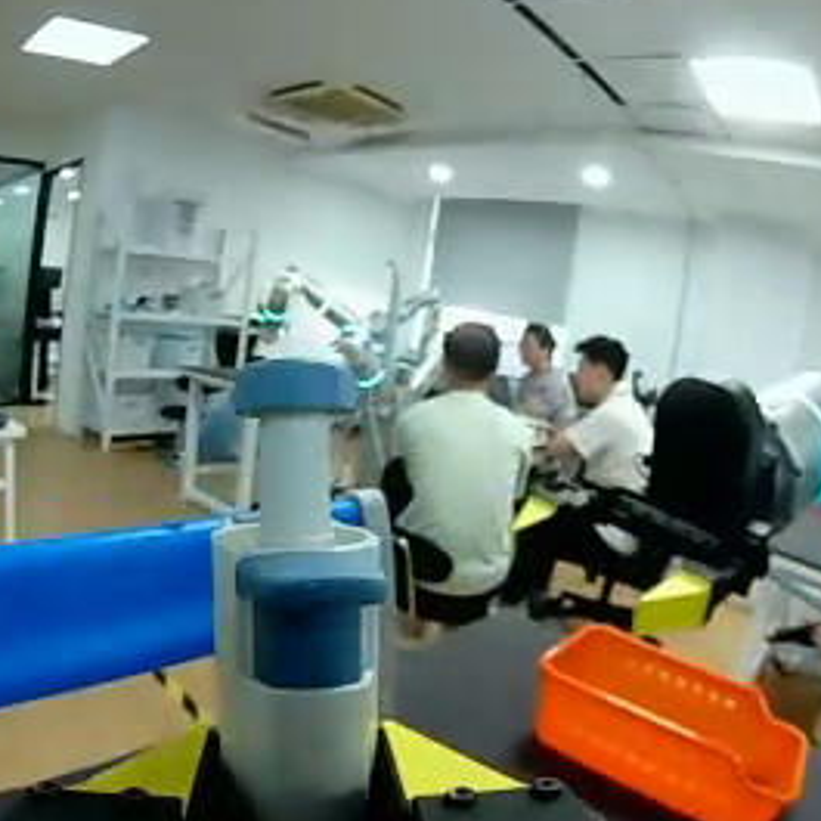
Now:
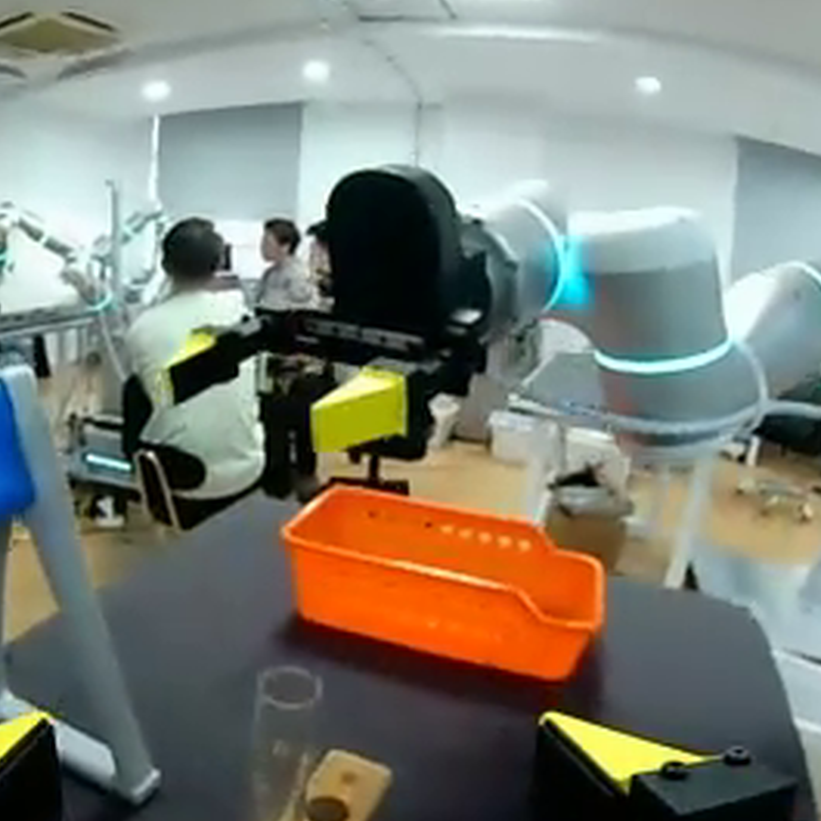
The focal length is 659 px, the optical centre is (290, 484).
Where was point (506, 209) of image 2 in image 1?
[792, 406]
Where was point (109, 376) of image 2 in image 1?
[368, 452]
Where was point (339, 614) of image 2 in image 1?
[572, 744]
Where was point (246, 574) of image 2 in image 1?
[498, 692]
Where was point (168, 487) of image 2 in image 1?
[413, 576]
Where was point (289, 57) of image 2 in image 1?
[569, 158]
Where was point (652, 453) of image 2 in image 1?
out of view
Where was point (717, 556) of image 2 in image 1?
out of view
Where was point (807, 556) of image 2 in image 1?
out of view
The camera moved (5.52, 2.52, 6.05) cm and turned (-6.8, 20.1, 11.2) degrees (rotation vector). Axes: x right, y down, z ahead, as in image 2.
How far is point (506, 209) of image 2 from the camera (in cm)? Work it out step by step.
Same point in image 1: (792, 406)
Lens distortion: too large to triangulate
Depth ≈ 40.1 cm
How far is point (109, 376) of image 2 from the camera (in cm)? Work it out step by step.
Same point in image 1: (368, 452)
Lens distortion: small
Corrected for the turn = (368, 452) rotated by (6.8, -20.1, -11.2) degrees = (118, 379)
Shift in x = 118 - 109 = 9 px, too small to triangulate
Depth ≈ 299.9 cm
